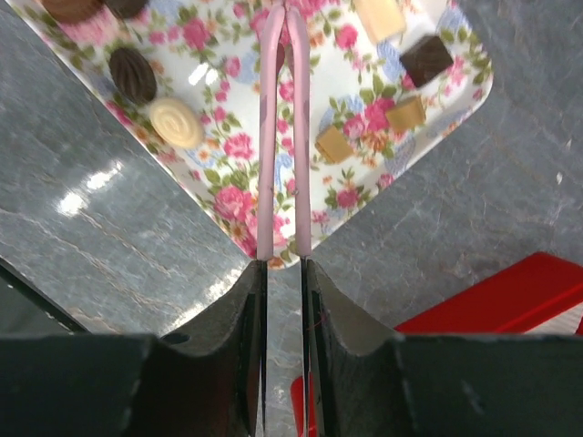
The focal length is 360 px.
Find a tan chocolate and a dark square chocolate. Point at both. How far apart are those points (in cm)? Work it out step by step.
Tan chocolate: pixel (332, 145), depth ~ 23.7 cm
Dark square chocolate: pixel (428, 58), depth ~ 23.2 cm
Difference in the image plane ~ 8.4 cm
Depth difference = 23.7 - 23.2 = 0.5 cm
Straight-line distance = sqrt(difference in the image plane**2 + depth difference**2) = sqrt(8.4**2 + 0.5**2) = 8.4 cm
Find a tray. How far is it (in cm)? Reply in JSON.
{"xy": [199, 45], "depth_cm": 22.8}
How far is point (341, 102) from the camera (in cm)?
24.6
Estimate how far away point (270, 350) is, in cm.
28.4
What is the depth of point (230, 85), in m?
0.23
